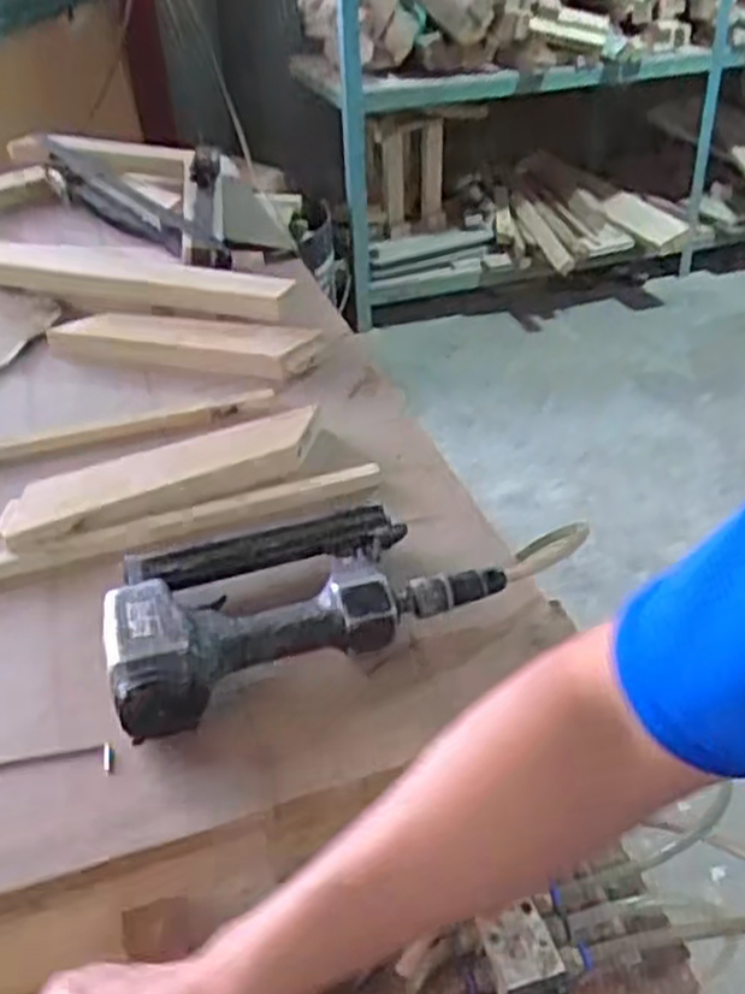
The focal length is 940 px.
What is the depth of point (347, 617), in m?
0.658
